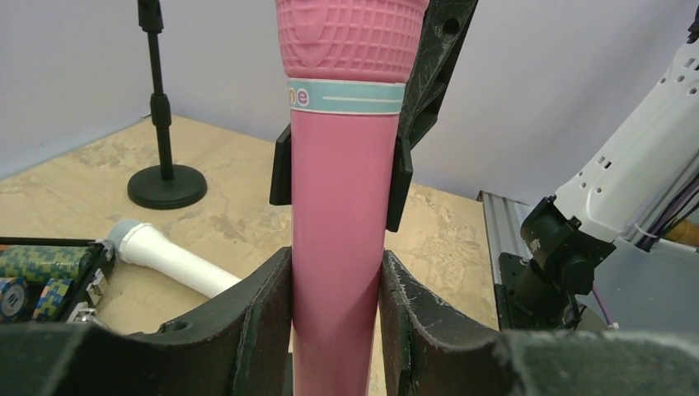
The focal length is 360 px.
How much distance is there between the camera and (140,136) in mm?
664

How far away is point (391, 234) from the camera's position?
21.96 inches

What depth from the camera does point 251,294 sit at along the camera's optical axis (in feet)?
0.316

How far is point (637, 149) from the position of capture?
33.7 centimetres

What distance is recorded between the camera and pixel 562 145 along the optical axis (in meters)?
0.643

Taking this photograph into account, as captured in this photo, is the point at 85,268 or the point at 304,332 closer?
the point at 304,332

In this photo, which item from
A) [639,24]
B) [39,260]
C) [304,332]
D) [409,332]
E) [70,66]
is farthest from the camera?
[70,66]

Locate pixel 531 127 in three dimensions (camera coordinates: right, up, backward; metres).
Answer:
(0.320, 0.134, -0.640)

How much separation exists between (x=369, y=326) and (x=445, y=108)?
0.598 metres

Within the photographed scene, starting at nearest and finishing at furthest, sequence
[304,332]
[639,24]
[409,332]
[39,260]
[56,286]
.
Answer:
[409,332] → [304,332] → [56,286] → [39,260] → [639,24]

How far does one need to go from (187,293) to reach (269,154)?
1.196 feet

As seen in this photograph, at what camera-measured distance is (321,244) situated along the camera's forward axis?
0.109m

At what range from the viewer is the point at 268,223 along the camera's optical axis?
0.523m

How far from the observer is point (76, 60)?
22.52 inches

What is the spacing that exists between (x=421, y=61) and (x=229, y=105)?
0.661 metres

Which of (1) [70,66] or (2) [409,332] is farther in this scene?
(1) [70,66]

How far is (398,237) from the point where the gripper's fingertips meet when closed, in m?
0.416

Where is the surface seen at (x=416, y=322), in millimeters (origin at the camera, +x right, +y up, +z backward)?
(13, -26, -77)

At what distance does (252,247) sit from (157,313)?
14.1 cm

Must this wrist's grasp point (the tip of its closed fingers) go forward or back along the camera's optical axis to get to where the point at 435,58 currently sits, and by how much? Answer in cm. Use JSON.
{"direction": "forward", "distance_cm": 2.5}

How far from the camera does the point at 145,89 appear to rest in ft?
2.396

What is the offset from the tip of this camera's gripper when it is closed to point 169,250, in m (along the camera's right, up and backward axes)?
(-0.199, -0.031, -0.245)

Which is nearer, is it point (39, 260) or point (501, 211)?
point (39, 260)

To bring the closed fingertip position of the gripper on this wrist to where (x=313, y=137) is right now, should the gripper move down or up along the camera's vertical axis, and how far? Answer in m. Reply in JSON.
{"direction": "up", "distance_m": 0.042}

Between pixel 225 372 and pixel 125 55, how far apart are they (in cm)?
78.3

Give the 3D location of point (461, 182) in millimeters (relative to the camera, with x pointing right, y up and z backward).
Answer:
(217, 37, -722)

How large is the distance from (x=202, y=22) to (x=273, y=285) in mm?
734
